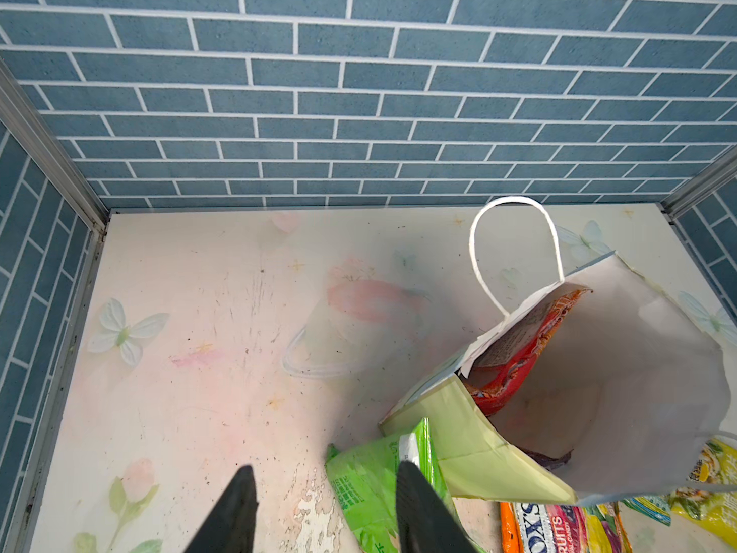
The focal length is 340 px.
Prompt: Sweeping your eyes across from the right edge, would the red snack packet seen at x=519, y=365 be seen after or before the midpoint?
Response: before

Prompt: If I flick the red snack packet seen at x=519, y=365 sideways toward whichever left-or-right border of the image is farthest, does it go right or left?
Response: left

